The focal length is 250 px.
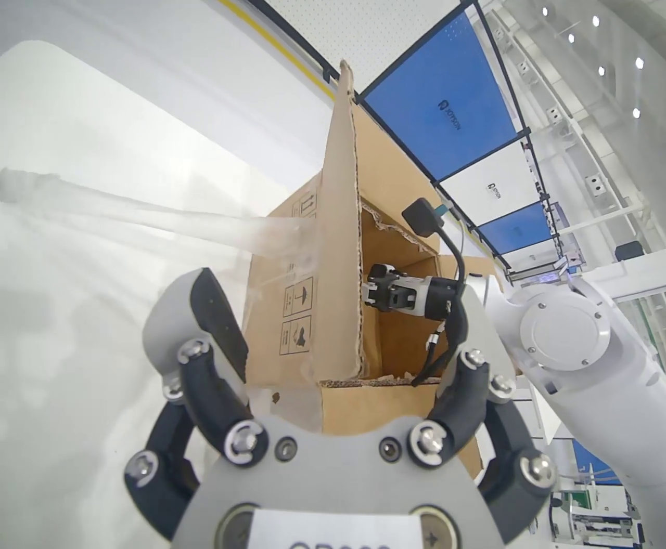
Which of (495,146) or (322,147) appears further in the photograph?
(495,146)

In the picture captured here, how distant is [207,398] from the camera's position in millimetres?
71

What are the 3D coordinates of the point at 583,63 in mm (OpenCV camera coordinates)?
(4455, -3882, 3914)

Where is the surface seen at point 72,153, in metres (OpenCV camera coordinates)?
(-0.295, -0.134, 0.252)

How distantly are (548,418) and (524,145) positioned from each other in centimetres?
257.7

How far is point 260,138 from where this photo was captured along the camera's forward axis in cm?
131.8

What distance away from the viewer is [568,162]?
14.982 feet

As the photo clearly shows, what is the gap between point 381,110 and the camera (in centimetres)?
225.2

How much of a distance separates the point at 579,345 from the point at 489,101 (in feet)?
8.972

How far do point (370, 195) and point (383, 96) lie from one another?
2.343 m

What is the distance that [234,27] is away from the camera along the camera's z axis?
4.644ft

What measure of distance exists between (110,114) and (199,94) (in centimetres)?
112.1

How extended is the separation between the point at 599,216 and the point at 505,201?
3261 mm

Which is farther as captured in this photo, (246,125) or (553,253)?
(553,253)

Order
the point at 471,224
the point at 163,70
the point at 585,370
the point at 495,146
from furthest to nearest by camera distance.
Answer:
1. the point at 471,224
2. the point at 495,146
3. the point at 163,70
4. the point at 585,370

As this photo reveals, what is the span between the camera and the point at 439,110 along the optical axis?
223.5 cm

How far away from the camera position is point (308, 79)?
182.2cm

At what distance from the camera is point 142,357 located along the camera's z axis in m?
0.249

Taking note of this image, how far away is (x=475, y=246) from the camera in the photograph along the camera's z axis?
12.491 ft

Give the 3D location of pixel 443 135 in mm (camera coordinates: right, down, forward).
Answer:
(1043, -1412, 2465)

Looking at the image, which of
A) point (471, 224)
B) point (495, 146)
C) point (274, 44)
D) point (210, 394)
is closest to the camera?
point (210, 394)

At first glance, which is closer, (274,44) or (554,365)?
(554,365)

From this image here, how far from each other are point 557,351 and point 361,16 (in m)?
2.329
